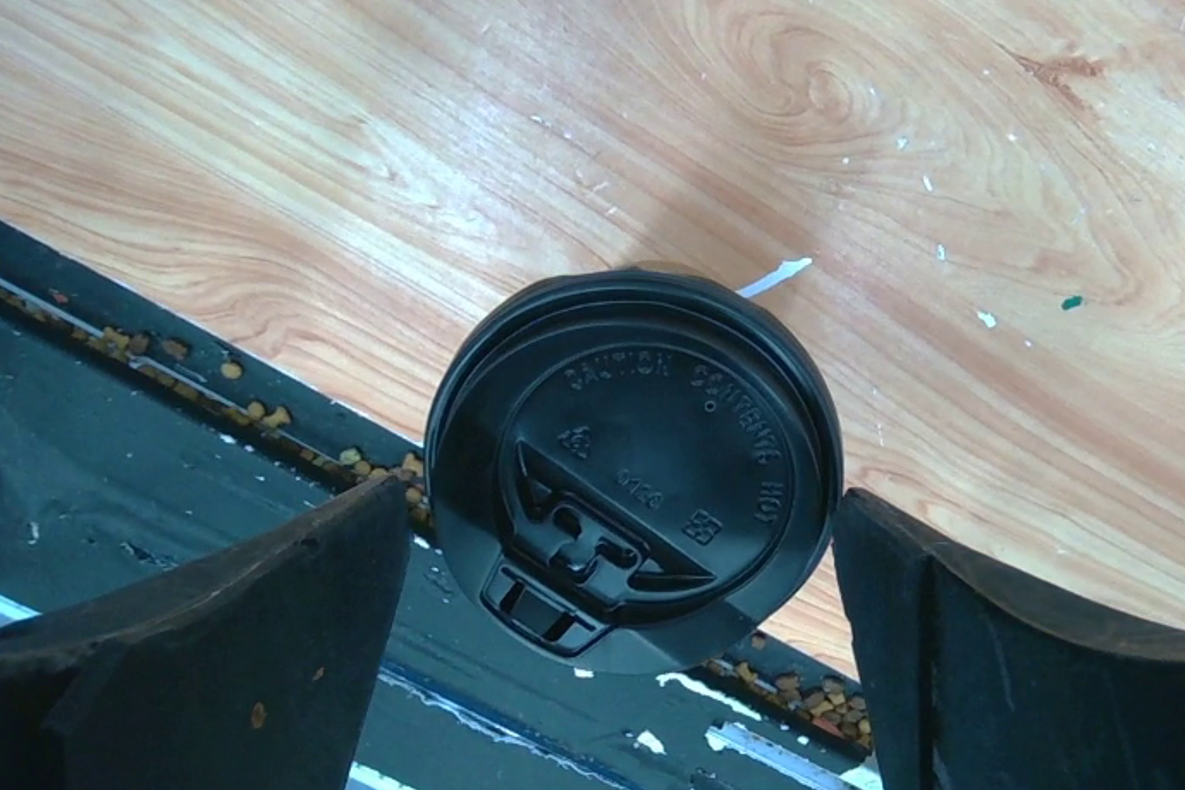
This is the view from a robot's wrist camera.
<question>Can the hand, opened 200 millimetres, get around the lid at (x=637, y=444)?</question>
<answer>Yes</answer>
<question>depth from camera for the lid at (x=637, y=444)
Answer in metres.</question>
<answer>Its depth is about 0.144 metres.</answer>
